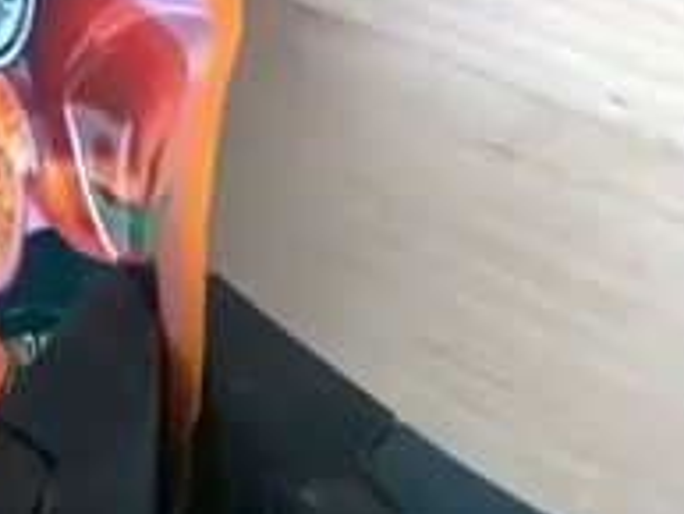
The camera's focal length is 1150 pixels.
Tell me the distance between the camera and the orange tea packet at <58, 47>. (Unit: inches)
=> about 4.4 in
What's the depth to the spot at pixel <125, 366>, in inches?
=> about 3.2 in
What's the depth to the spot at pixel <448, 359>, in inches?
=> about 5.9 in
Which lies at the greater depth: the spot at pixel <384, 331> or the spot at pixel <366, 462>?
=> the spot at pixel <384, 331>
